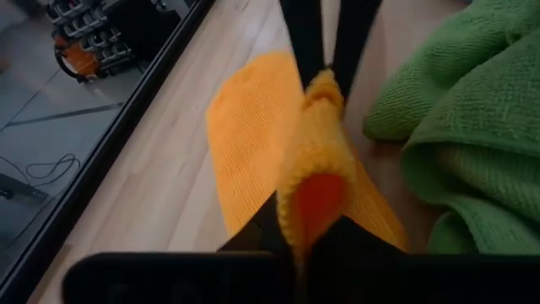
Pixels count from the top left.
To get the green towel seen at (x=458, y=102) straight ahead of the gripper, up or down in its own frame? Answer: Up.
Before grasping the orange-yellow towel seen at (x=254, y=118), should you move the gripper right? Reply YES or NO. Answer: NO.
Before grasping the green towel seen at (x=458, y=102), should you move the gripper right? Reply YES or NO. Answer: YES.
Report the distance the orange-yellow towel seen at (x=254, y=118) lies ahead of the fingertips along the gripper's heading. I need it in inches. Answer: 4.7 inches.
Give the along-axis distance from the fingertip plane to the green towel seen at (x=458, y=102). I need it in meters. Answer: 0.020 meters.
